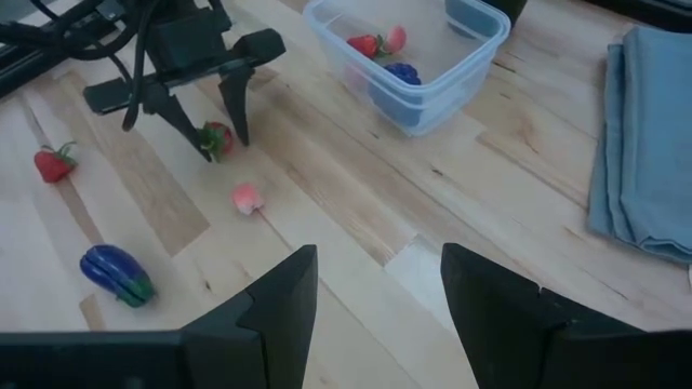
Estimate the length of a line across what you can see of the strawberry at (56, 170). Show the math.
Actual size ≈ 3.3 cm
Edge pixels: (54, 151), (58, 181)
Size in pixels = √((58 − 54)² + (181 − 151)²) = 30 px
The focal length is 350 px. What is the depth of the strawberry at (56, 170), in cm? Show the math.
Depth = focal length × actual size / size in pixels = 350 × 3.3 / 30 = 38.5 cm
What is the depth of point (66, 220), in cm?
36.7
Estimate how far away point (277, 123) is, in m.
0.391
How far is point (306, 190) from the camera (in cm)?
34.3
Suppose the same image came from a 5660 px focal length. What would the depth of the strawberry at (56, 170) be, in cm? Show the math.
Depth = focal length × actual size / size in pixels = 5660 × 3.3 / 30 = 622.6 cm
